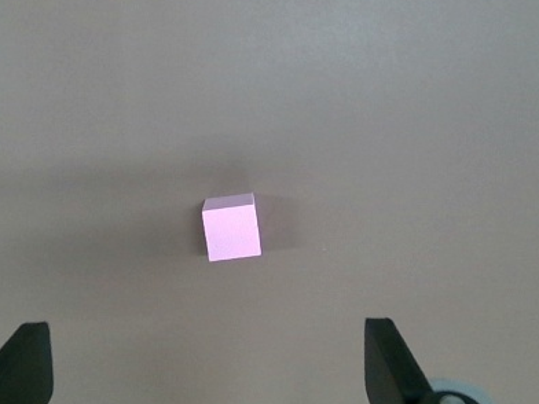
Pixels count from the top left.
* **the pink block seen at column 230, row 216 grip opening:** 2.3 in.
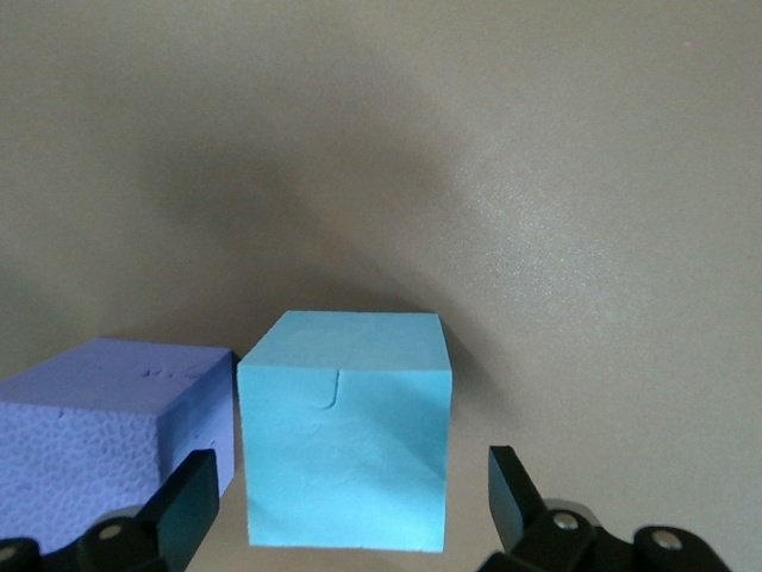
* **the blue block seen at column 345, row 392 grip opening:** 2.3 in.
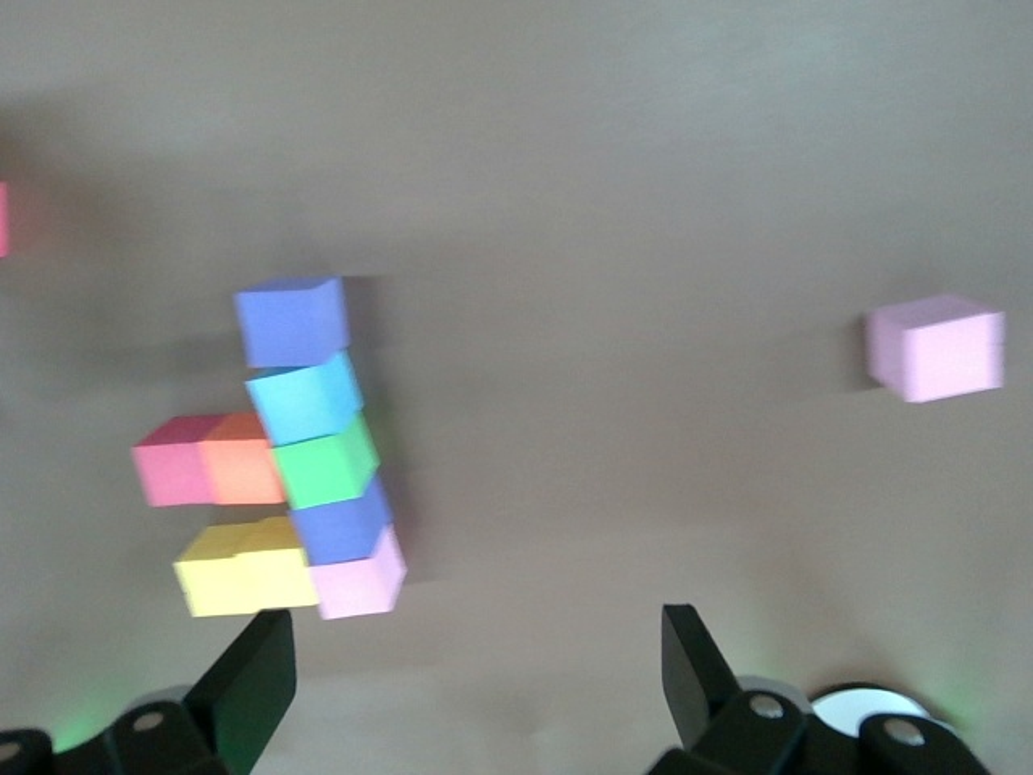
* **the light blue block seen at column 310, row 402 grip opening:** 2.3 in.
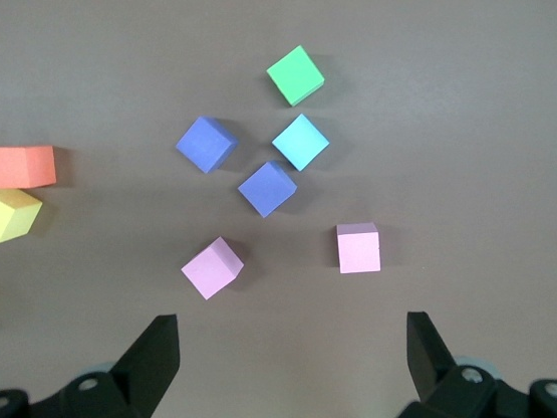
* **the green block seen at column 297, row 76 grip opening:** 2.3 in.
